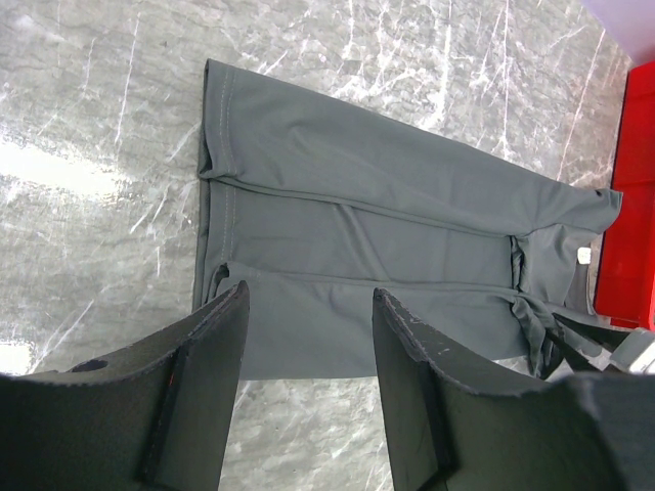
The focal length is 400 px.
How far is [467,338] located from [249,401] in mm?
257

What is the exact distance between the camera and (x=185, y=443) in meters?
0.087

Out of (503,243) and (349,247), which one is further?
(503,243)

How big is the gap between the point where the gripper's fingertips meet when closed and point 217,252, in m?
0.161

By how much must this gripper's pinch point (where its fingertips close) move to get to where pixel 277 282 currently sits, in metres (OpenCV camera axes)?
(-0.032, 0.010, 0.168)

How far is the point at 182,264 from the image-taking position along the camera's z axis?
11.16 inches

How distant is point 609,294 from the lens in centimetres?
58.8

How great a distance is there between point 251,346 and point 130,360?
241 mm

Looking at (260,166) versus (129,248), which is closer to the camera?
(129,248)

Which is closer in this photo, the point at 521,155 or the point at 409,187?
the point at 409,187

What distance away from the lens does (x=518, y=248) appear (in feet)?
1.582

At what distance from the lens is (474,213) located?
1.443 feet

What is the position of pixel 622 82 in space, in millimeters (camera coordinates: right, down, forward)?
(476, -266, 635)

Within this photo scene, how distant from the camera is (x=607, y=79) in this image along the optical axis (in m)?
0.608

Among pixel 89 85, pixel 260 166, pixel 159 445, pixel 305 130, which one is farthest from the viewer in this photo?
pixel 305 130

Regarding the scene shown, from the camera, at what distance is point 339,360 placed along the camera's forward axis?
0.352 m

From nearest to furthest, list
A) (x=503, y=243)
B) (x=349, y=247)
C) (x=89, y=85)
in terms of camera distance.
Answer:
(x=89, y=85), (x=349, y=247), (x=503, y=243)

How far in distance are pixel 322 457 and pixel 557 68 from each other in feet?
1.842

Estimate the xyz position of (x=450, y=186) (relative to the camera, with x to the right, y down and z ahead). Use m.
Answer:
(0.132, -0.065, 0.421)

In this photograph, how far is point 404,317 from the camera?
11.2 cm

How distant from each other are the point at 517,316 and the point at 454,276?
0.127 metres

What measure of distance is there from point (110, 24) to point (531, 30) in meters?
0.485

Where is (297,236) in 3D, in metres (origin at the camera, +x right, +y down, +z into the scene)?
(-0.023, -0.009, 0.329)

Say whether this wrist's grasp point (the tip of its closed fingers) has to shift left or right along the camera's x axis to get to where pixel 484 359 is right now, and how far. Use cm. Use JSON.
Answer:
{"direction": "right", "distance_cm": 3.9}

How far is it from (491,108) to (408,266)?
0.221m

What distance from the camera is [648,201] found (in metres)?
0.567

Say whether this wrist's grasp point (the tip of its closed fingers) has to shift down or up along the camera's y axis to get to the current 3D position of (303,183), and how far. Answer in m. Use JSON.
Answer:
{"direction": "up", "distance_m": 0.070}
